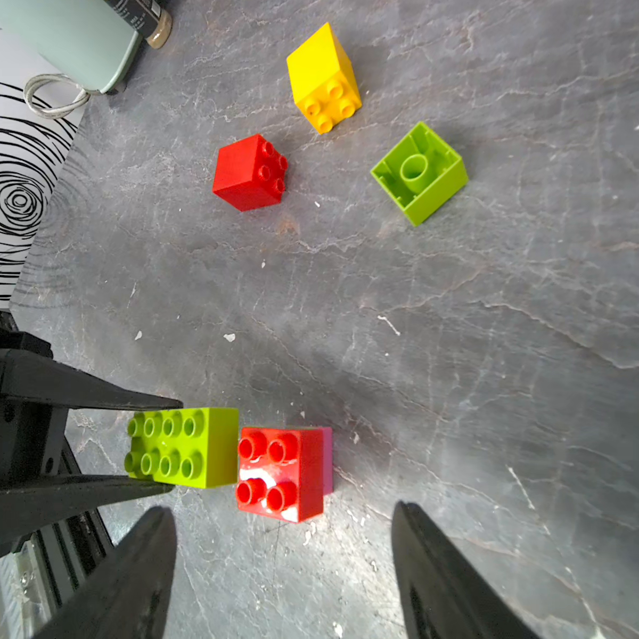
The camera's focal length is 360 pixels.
To shove the lime oblong brick at pixel (183, 442) toward the middle of the image, which side of it do you press on, left or right?
Answer:
left
Reading the image from its left edge, does the lime oblong brick at pixel (183, 442) come later than the yellow brick at pixel (326, 94)?
Answer:
no
Sorting the yellow brick at pixel (326, 94) and the lime oblong brick at pixel (183, 442) by pixel row counted from the top, largest first, which ends up first in the list: the yellow brick at pixel (326, 94) or the lime oblong brick at pixel (183, 442)?
Answer:
the lime oblong brick
Sweeping a ruler's edge bottom-to-top across the picture, which object does it meet first, the yellow brick at pixel (326, 94) or the lime oblong brick at pixel (183, 442)?
Answer:
the lime oblong brick
